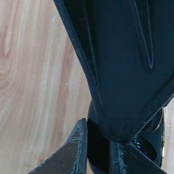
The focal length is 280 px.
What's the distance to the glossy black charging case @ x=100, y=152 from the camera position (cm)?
13.3 cm
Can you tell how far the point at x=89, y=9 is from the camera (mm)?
91 mm
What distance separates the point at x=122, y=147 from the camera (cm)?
10.6 cm
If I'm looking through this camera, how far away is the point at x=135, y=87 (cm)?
9.5 cm
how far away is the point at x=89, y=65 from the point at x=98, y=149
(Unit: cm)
5.3 cm
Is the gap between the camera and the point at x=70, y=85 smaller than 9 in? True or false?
false
